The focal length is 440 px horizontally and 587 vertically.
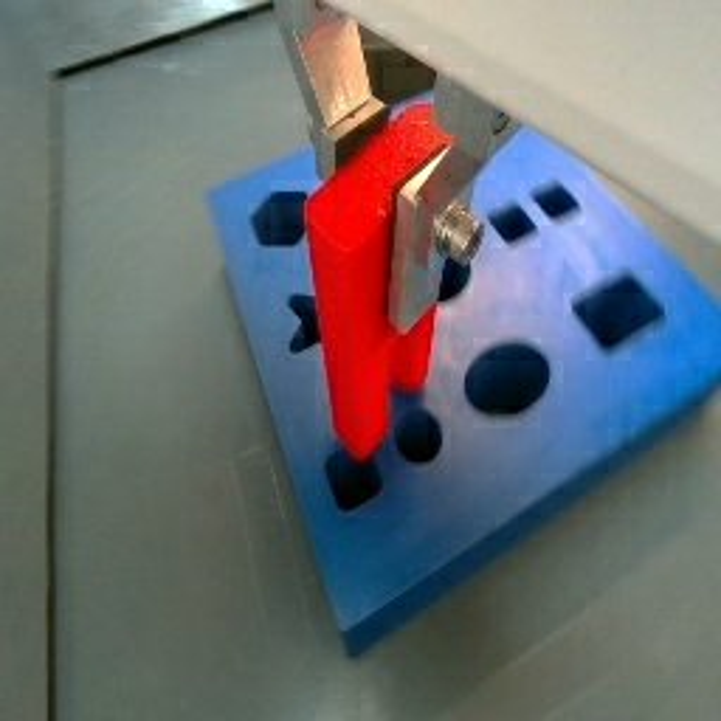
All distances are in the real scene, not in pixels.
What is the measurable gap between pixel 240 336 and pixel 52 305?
152mm

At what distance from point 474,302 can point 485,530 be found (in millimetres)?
96

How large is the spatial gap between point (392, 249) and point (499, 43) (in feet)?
0.198

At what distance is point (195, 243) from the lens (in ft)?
1.145

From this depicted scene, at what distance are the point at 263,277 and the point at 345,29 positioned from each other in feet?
0.493

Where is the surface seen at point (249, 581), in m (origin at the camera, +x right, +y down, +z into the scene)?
(-0.054, 0.086, 0.232)

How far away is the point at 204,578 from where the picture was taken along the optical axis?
234 mm

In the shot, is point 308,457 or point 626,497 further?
point 626,497

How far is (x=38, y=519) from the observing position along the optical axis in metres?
0.243

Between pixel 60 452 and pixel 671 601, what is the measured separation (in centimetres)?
34.8

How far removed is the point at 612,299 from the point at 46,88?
55.6 centimetres

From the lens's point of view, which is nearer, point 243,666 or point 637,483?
point 243,666

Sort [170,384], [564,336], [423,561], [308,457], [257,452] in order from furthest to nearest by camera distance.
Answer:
[170,384], [257,452], [564,336], [308,457], [423,561]

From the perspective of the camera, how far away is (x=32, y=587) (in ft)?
0.740

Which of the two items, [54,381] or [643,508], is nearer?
[643,508]

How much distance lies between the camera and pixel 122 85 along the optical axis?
0.463 metres

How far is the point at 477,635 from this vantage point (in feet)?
0.703

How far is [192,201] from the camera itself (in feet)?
1.221

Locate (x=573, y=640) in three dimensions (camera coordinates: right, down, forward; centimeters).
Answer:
(10.7, 10.0, 21.0)

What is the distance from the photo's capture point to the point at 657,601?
216mm

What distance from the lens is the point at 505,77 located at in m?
0.071

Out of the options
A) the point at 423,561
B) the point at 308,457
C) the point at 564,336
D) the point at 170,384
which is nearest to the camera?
the point at 423,561

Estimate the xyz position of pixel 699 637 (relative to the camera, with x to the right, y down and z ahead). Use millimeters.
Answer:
(165, 98, 208)
